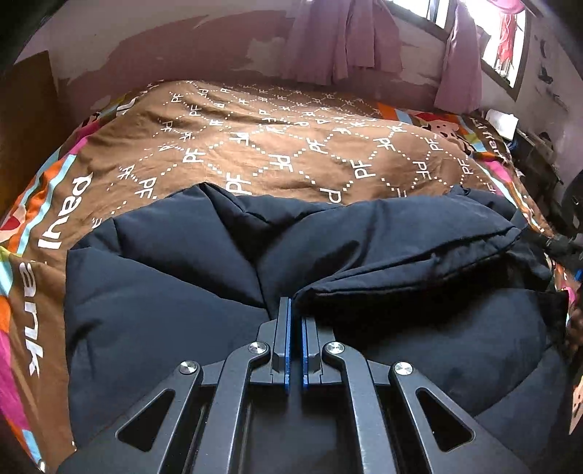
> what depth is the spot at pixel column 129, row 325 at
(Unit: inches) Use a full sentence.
From where the picture was taken, the spot at pixel column 129, row 325 is about 3.2 inches away.
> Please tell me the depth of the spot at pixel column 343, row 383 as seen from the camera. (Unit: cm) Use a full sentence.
The spot at pixel column 343, row 383 is at a depth of 6.2 centimetres.
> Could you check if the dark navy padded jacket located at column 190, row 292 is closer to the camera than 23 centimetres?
Yes
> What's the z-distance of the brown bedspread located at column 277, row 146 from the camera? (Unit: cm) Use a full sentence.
Along the camera's viewing axis, the brown bedspread located at column 277, row 146 is 27.0 centimetres out.
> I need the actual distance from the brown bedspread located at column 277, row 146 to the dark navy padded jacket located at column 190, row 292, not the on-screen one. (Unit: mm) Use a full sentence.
The straight-line distance between the brown bedspread located at column 277, row 146 and the dark navy padded jacket located at column 190, row 292 is 226 millimetres.
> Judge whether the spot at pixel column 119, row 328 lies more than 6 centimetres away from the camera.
Yes
